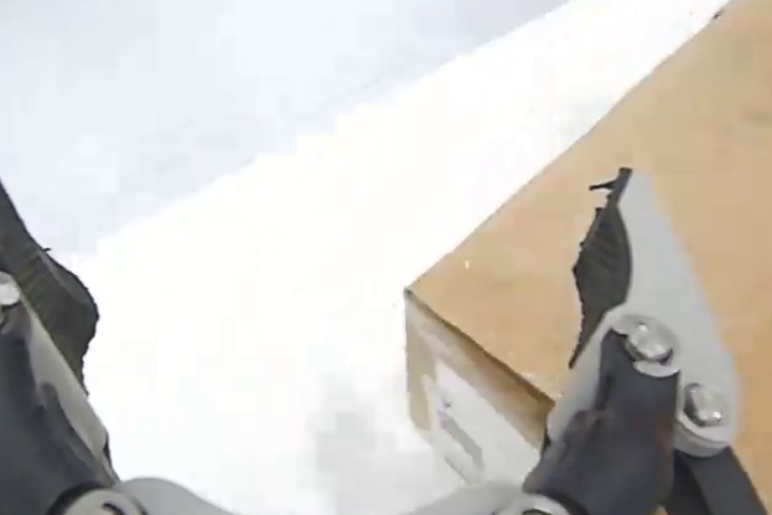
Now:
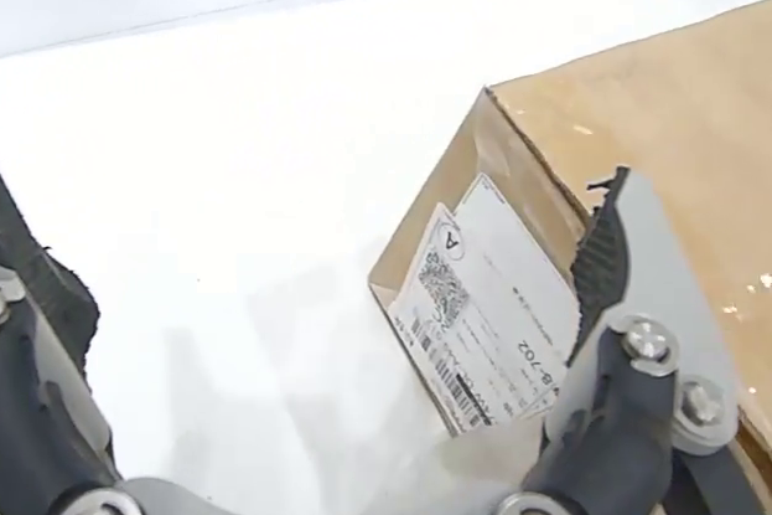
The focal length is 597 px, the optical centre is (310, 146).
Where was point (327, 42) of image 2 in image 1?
[349, 152]
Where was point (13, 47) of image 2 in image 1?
[111, 188]
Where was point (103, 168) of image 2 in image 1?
[177, 322]
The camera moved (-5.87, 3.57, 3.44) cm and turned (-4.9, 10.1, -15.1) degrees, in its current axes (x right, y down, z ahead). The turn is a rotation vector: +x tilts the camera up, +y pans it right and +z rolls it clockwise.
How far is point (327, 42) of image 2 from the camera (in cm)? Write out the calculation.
Match in image 1: (349, 152)
Lens distortion: small
Without the rotation = (349, 152) rotated by (4.9, -10.1, 15.1) degrees = (248, 97)
Parallax in x = 248 - 327 = -79 px
Pixels from centre = 248 - 310 = -62 px
Depth = (focal length × move right - pixels from centre × move ahead) / parallax = (597 × (-5.87) - (-62) × 3.44) / (-79) = (-3504.39 - (-213.28)) / (-79) = -3291.11 / (-79) = 41.7 cm
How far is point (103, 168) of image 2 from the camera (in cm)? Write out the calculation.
Match in image 1: (177, 322)
Lens distortion: small
Without the rotation = (177, 322) rotated by (4.9, -10.1, 15.1) degrees = (28, 221)
Parallax in x = 28 - 103 = -75 px
Pixels from centre = 28 - 310 = -282 px
Depth = (focal length × move right - pixels from centre × move ahead) / parallax = (597 × (-5.87) - (-282) × 3.44) / (-75) = (-3504.39 - (-970.08)) / (-75) = -2534.31 / (-75) = 33.8 cm
